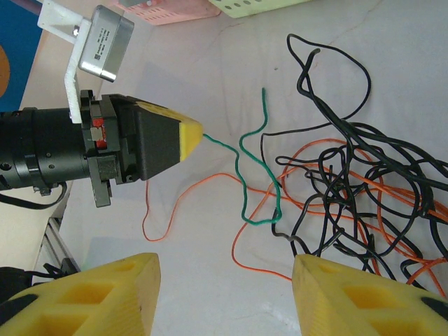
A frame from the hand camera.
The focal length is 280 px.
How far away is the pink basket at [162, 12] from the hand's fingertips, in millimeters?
about 403mm

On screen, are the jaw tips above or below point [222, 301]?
above

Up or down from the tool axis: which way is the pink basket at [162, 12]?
up

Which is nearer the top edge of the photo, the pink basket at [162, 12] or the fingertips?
the pink basket at [162, 12]

